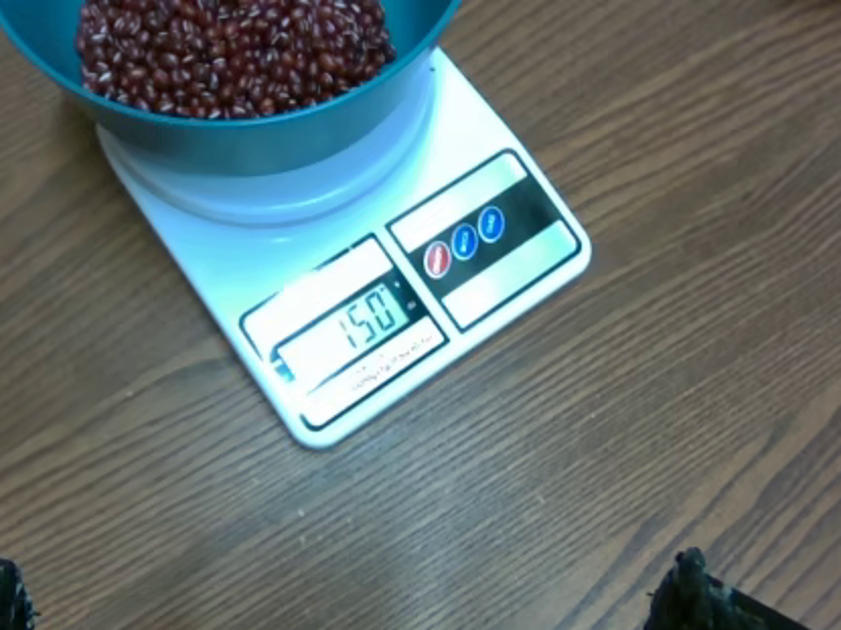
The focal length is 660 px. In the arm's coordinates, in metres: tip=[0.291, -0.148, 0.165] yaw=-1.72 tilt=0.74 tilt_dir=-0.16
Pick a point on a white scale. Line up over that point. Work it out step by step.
White scale: pixel (363, 260)
Going straight down, the gripper lands at: (339, 572)
Error right in the picture ~ 0.008 m
Error up in the picture ~ 0.124 m
Picture right, in the arm's axes = (cos(yaw), sin(yaw)) = (cos(-1.72), sin(-1.72)) = (-0.149, -0.989)
Picture up, in the arm's axes = (-sin(yaw), cos(yaw)) = (0.989, -0.149)
Move = error right * picture right + error up * picture up = 0.008 * (-0.149, -0.989) + 0.124 * (0.989, -0.149) = (0.121, -0.026) m
Target = tip + move = (0.291, -0.148) + (0.121, -0.026) = (0.412, -0.174) m
Distance to move = sqrt(0.121**2 + (-0.026)**2) = 0.124 m
Lined up before the move (within 0.02 m)? 0.124 >= 0.02, so no
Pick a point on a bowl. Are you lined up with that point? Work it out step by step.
Bowl: pixel (270, 144)
Going straight down, the gripper lands at: (339, 572)
Error right in the picture ~ -0.025 m
Error up in the picture ~ 0.135 m
Picture right, in the arm's axes = (cos(yaw), sin(yaw)) = (cos(-1.72), sin(-1.72)) = (-0.149, -0.989)
Picture up, in the arm's axes = (-sin(yaw), cos(yaw)) = (0.989, -0.149)
Move = error right * picture right + error up * picture up = -0.025 * (-0.149, -0.989) + 0.135 * (0.989, -0.149) = (0.137, 0.005) m
Target = tip + move = (0.291, -0.148) + (0.137, 0.005) = (0.428, -0.143) m
Distance to move = sqrt(0.137**2 + 0.005**2) = 0.137 m
Lined up (within 0.02 m)? 0.137 >= 0.02, so no
